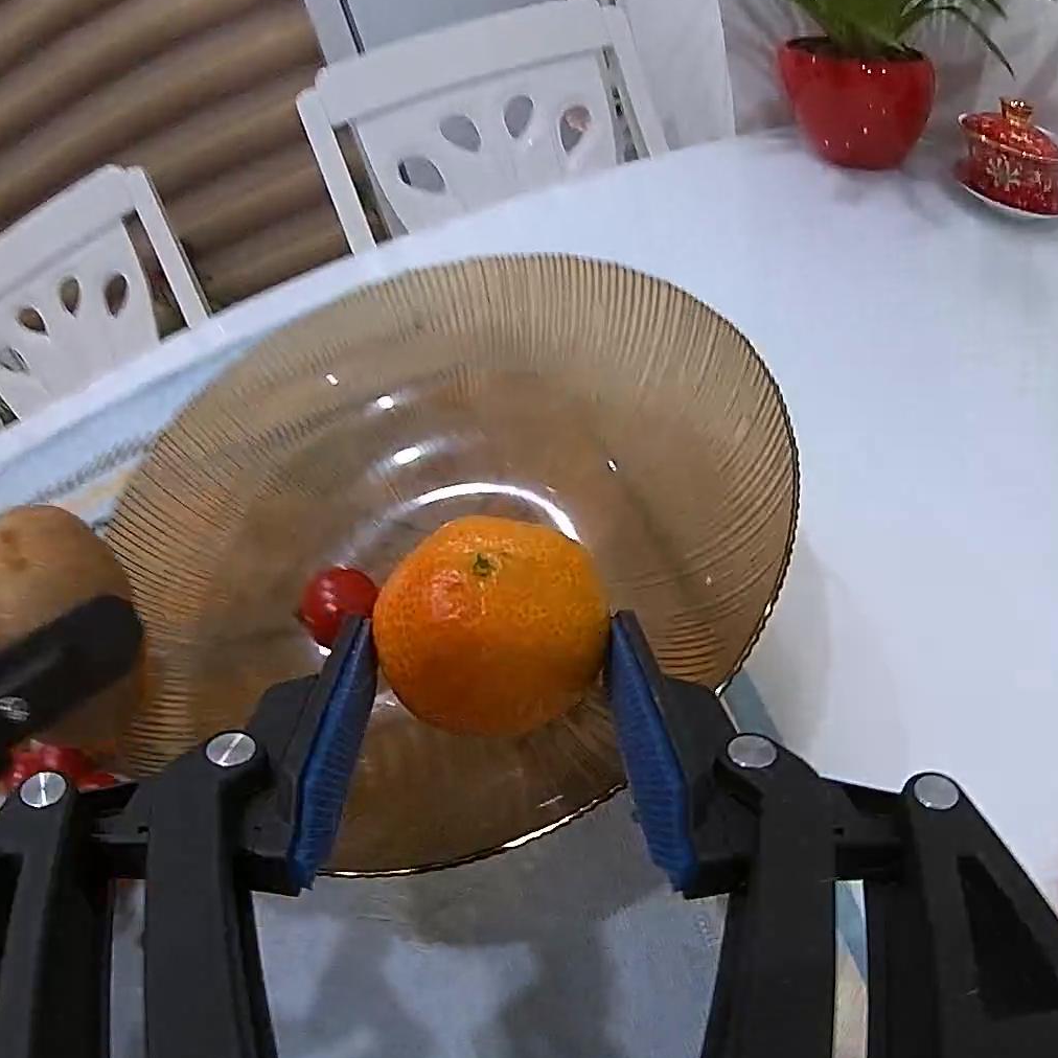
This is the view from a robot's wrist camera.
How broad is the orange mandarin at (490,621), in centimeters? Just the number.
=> 4.2
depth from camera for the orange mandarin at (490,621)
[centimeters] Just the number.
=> 10.5
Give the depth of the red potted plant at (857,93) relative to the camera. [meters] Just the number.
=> 0.410
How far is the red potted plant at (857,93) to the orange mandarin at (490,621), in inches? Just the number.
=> 22.0
